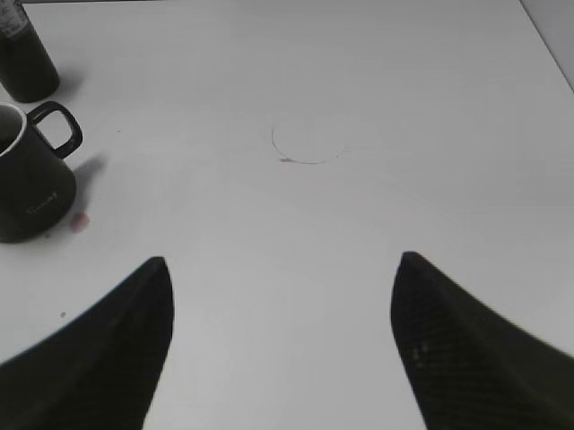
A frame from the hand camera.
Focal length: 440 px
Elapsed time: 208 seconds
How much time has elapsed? 208 seconds
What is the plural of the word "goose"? Geese
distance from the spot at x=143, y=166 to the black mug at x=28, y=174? Approx. 4.2 inches.
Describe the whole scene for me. A pale, mostly empty surface fills the view, with a few small marks on it. At the left edge there is a dark mug with a handle, and part of another dark object sits in the top left corner. Two dark, blurry gripper fingers reach in from the bottom.
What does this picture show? It shows a dark mug and part of another dark object at the left side of a pale surface, with two gripper fingers in the foreground.
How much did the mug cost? I can't tell the mug's price from a photo.
